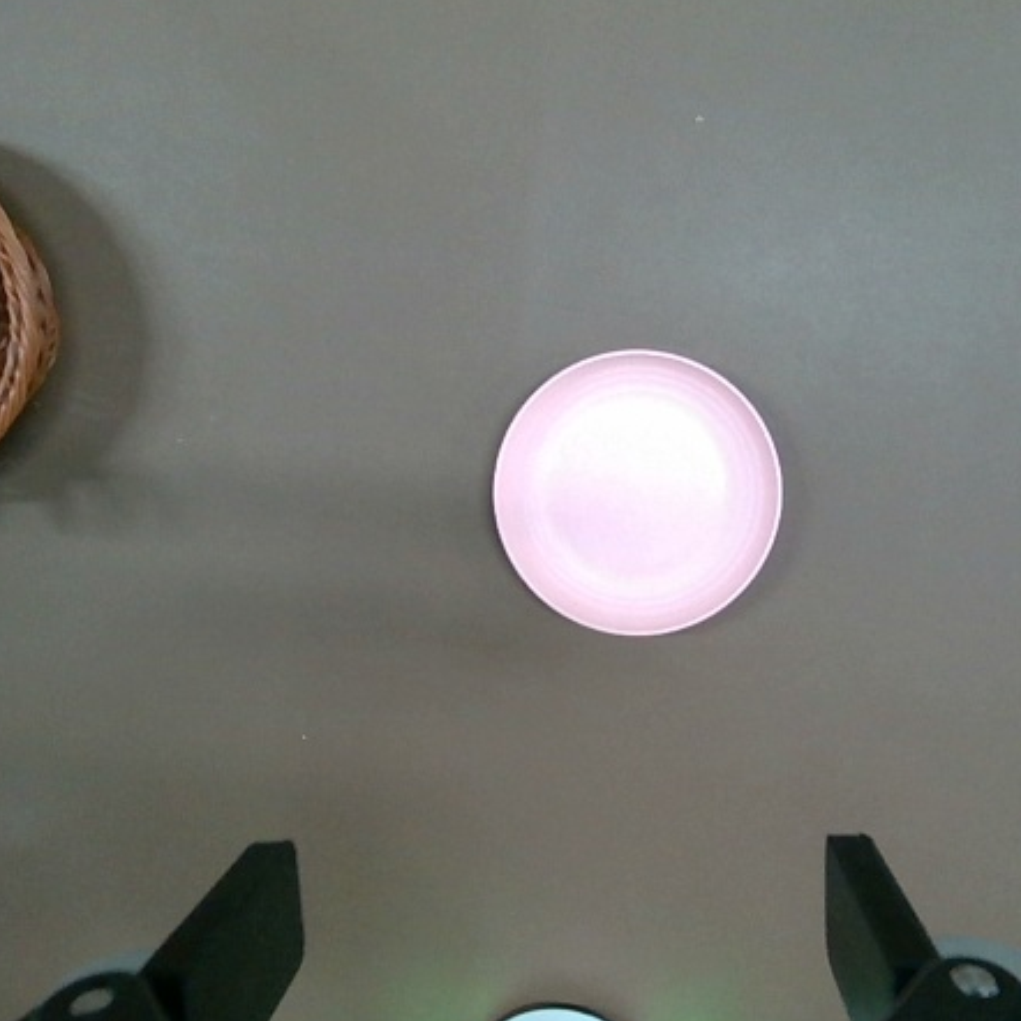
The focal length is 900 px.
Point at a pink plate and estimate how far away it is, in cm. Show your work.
Pixel: (636, 490)
Edge pixels: (508, 428), (766, 557)
Size in pixels = √((766 − 508)² + (557 − 428)²) = 288 px
Physical size ≈ 19.7 cm
Distance from the camera = focal length × physical size ÷ size in pixels = 900 × 19.7 ÷ 288 = 61.6 cm
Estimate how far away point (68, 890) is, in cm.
70.0
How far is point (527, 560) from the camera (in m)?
0.624
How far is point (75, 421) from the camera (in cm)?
63.4
